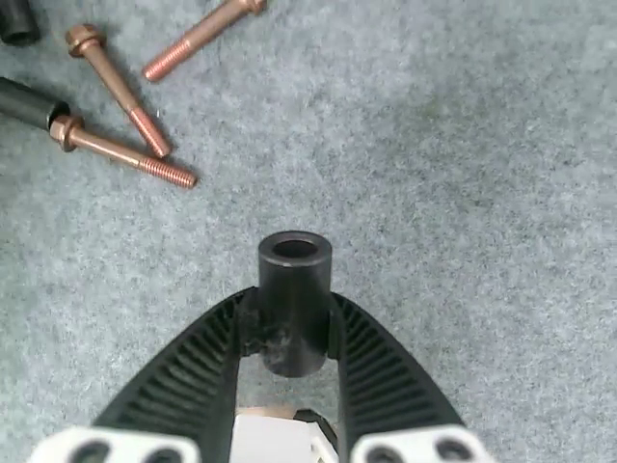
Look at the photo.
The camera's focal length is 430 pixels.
Quick one: depth of the sleeve at (294, 289)?
a: 27.6 cm
b: 11.4 cm
c: 17.7 cm
b
Let me know the depth of the spot at (431, 173).
a: 111.4 cm
b: 235.4 cm
c: 52.7 cm
d: 24.9 cm
d
Which object has the greater depth, the spot at (355, 40) or the spot at (346, 335)?
a: the spot at (346, 335)
b: the spot at (355, 40)
b
how far the sleeve at (294, 289) from the spot at (413, 160)
a: 24.3 cm
b: 10.2 cm
c: 6.7 cm
d: 15.8 cm
d
distance from camera to the spot at (146, 249)?
a: 24.7 cm
b: 39.5 cm
c: 100.8 cm
d: 63.1 cm
a
